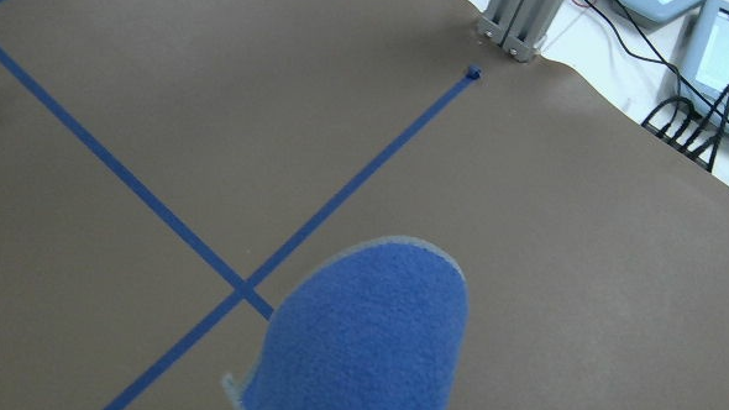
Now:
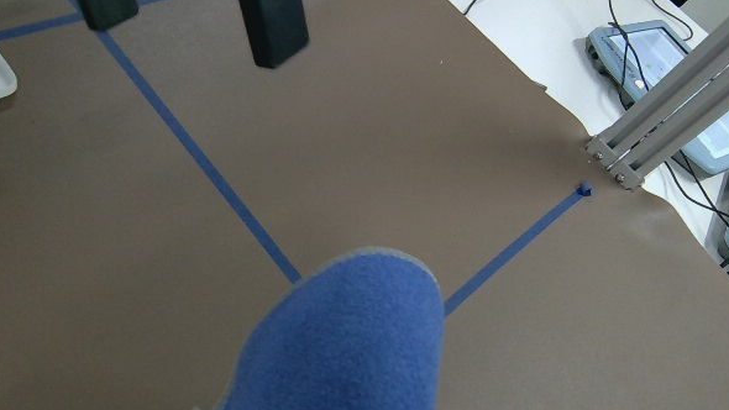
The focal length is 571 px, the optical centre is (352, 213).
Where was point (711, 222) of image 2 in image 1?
[664, 76]
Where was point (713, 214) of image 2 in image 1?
[664, 67]
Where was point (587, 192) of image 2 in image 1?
[476, 74]
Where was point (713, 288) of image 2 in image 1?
[622, 144]
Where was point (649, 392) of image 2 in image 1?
[537, 258]
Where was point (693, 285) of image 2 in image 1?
[598, 145]
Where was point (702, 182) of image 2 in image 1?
[652, 34]
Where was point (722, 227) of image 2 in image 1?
[674, 78]
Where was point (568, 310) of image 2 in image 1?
[450, 196]
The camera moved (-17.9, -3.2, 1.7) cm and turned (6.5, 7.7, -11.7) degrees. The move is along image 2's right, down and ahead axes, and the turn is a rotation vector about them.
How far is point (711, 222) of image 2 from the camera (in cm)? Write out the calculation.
In image 1: (664, 76)
Lens distortion: small
With the camera's turn undone = (664, 76) rotated by (-6.5, -7.7, 11.7) degrees = (580, 202)
Shift in x = 580 - 711 = -131 px
Pixels from centre = 580 - 352 = 228 px
Depth = (focal length · move right - pixels from centre · move ahead) / shift = (571 · (-17.9) - 228 · 1.7) / (-131) = (-10220.9 - 387.6) / (-131) = -10608.5 / (-131) = 81.0 cm
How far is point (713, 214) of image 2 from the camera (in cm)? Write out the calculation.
In image 1: (664, 67)
Lens distortion: small
With the camera's turn undone = (664, 67) rotated by (-6.5, -7.7, 11.7) degrees = (582, 194)
Shift in x = 582 - 713 = -131 px
Pixels from centre = 582 - 352 = 230 px
Depth = (focal length · move right - pixels from centre · move ahead) / shift = (571 · (-17.9) - 230 · 1.7) / (-131) = (-10220.9 - 391) / (-131) = -10611.9 / (-131) = 81.0 cm
